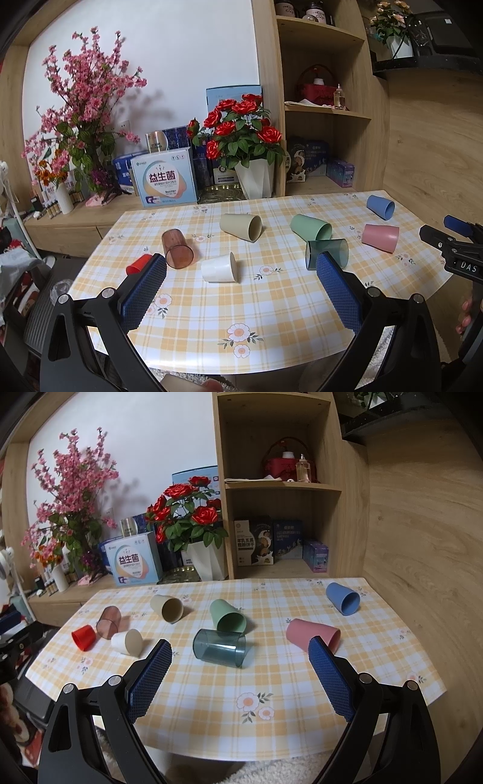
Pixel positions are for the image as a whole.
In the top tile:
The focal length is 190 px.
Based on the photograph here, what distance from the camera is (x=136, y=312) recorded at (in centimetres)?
6.9

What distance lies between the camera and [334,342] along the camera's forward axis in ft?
0.714

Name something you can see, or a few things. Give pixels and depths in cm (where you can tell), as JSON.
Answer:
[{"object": "white cup", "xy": [219, 267], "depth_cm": 35.3}, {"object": "pink blossom vase", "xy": [65, 197]}, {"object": "brown cup", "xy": [177, 248], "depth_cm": 39.9}, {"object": "boxed product", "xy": [165, 181], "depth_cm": 76.0}]

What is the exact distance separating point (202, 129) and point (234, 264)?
0.569 meters

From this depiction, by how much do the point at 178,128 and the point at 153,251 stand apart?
563mm

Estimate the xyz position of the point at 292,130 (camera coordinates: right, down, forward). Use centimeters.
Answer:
(28.5, -38.9, 94.6)

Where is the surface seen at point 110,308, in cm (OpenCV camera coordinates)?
(-5.7, 4.7, 5.6)

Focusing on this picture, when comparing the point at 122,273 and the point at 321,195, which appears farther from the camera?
the point at 321,195

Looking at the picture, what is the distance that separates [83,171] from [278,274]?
3.751ft

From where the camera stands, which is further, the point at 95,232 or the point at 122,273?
the point at 95,232

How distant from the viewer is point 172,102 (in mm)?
865

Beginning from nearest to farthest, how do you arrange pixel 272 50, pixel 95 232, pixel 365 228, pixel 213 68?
pixel 365 228 < pixel 272 50 < pixel 95 232 < pixel 213 68

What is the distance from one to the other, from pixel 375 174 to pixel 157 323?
97.9 cm

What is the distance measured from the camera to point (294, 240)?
490 millimetres

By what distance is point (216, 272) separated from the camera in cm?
35.4

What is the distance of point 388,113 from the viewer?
0.578 metres

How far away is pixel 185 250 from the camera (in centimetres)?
41.1

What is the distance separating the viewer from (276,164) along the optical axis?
705 mm
